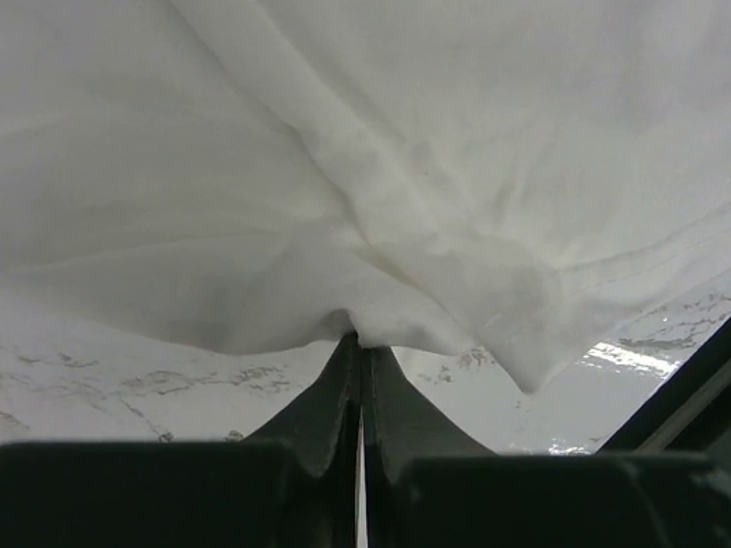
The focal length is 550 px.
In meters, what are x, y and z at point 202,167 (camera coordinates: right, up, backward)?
(-0.041, 0.027, -0.140)

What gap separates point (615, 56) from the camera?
12.1cm

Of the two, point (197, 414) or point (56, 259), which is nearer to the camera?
point (56, 259)

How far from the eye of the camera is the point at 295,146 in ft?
0.45

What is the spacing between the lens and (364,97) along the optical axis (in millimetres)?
125

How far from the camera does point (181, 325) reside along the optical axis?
170mm

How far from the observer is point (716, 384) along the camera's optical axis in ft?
0.69

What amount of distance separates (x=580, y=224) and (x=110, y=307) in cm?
13.6

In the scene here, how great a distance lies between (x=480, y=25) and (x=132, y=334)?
0.436 ft

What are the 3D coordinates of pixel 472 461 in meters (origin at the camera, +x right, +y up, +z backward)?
(0.006, -0.011, -0.033)

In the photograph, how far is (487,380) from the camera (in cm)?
19.2

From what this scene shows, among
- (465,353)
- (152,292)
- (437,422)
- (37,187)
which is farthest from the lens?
(465,353)

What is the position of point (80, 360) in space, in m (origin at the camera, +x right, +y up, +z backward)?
(-0.092, -0.028, -0.178)

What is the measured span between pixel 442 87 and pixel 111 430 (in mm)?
166

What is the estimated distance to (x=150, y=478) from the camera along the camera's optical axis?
32 millimetres

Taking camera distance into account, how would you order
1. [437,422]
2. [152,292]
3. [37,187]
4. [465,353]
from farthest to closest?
1. [465,353]
2. [152,292]
3. [37,187]
4. [437,422]

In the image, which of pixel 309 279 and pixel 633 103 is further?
pixel 309 279

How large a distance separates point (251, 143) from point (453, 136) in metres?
0.05

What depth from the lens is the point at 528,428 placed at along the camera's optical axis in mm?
209

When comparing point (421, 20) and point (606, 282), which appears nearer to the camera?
point (421, 20)

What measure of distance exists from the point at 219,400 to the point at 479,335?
0.305ft

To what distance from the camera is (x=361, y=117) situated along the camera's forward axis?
0.13 metres

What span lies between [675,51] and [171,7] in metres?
0.11
